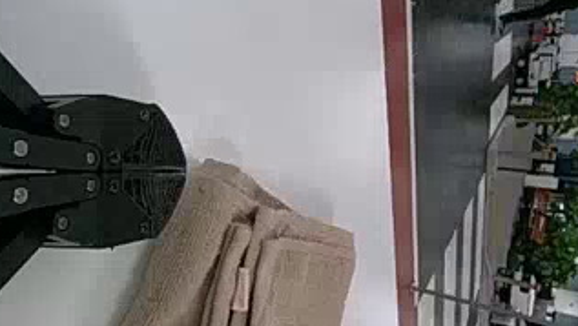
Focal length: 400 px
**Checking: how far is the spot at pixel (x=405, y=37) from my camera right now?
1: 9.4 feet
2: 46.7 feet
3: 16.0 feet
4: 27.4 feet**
1

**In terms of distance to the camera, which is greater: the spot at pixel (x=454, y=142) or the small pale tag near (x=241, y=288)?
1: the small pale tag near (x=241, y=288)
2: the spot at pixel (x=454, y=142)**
2

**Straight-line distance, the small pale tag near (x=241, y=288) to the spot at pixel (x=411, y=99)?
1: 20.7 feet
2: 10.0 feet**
2

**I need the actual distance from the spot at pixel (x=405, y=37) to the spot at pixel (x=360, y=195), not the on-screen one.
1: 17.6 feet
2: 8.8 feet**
2

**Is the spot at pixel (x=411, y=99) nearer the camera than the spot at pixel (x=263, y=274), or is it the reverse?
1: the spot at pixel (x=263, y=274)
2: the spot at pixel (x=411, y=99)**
1

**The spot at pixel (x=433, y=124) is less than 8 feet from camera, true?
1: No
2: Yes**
1

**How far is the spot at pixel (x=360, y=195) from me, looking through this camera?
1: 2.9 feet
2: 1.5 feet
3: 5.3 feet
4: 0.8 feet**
2

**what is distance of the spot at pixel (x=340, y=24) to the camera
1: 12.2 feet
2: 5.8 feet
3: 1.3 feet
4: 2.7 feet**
3

